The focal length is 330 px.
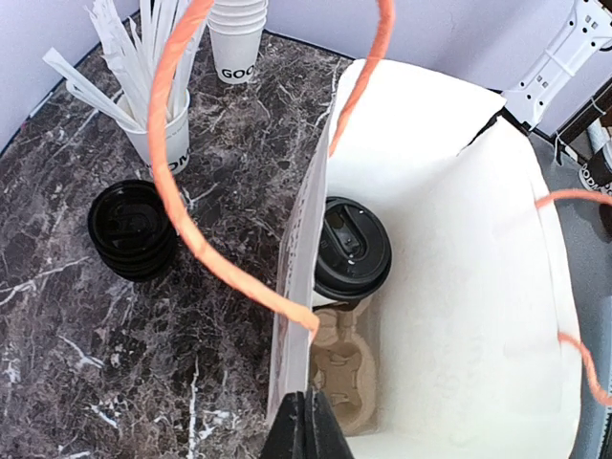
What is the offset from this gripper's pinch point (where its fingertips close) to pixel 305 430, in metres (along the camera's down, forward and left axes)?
(-0.004, -0.021, 0.001)

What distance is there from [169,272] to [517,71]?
71.6 centimetres

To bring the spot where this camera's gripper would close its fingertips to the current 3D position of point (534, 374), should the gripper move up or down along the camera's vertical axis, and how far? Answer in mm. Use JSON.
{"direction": "down", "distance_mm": 39}

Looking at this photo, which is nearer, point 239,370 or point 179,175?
point 239,370

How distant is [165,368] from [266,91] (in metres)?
0.429

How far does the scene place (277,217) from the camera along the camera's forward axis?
1.353 ft

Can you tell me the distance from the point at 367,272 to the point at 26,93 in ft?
2.083

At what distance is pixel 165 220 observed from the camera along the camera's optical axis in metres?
0.304

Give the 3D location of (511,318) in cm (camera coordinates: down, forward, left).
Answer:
(6.1, 18.9, -14.8)

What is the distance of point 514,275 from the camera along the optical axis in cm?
19.5

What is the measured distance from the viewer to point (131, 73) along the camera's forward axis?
239 mm

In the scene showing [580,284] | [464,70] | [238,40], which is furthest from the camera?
[464,70]

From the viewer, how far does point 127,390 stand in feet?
0.996

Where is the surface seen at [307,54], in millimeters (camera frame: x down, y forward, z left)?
(-328, 554, -17)

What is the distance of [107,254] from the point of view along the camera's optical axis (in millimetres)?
276

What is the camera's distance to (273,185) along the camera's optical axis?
43.0cm

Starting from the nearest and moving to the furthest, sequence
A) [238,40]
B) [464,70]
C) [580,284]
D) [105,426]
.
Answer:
[105,426], [238,40], [580,284], [464,70]

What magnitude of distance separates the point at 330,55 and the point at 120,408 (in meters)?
0.650

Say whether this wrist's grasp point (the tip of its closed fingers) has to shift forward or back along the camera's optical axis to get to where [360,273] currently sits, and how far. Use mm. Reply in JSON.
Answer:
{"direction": "forward", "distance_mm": 150}

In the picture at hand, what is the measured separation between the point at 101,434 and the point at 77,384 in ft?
0.210

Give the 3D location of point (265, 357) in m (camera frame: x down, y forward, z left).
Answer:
(0.139, 0.343, 0.036)

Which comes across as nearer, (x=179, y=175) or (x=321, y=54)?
(x=179, y=175)

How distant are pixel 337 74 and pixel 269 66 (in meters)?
0.122

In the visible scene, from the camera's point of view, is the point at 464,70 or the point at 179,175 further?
the point at 464,70

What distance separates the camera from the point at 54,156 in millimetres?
400

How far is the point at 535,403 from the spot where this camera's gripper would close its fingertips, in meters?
0.168

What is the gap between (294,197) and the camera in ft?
1.399
